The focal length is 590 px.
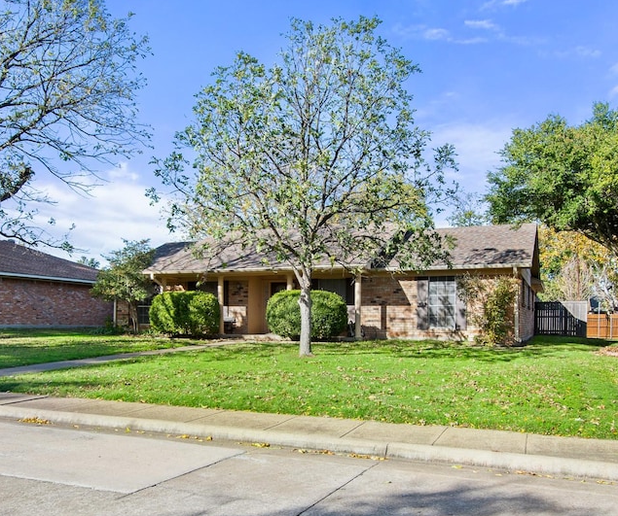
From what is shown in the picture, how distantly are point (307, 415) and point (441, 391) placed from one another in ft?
8.29

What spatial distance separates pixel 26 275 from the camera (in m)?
28.7

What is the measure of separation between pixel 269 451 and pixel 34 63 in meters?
13.9

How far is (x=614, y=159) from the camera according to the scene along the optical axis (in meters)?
16.8

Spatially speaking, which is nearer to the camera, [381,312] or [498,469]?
[498,469]

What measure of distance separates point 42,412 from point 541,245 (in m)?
33.8

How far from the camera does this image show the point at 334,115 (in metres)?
14.6

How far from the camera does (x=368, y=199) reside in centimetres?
1482

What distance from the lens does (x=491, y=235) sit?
22.9m

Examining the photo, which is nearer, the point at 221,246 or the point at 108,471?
the point at 108,471

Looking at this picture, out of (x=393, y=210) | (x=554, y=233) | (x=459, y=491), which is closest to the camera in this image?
(x=459, y=491)

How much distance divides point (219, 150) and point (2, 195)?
7.06 metres

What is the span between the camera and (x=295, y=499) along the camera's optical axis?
518 centimetres

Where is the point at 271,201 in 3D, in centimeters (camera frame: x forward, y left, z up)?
(1481, 94, 141)

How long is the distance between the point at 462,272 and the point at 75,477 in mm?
16617

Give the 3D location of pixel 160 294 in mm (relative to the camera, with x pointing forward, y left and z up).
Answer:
(23227, 5817, -1444)

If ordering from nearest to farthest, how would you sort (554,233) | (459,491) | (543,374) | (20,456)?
(459,491) → (20,456) → (543,374) → (554,233)

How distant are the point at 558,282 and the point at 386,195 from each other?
32.5m

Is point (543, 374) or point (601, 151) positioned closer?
point (543, 374)

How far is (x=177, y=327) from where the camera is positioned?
22460 mm

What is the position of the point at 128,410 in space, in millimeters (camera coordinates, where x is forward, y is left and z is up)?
(9189, 2784, -2362)

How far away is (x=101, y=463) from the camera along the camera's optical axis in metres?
6.41

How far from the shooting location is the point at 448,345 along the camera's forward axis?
1858 cm
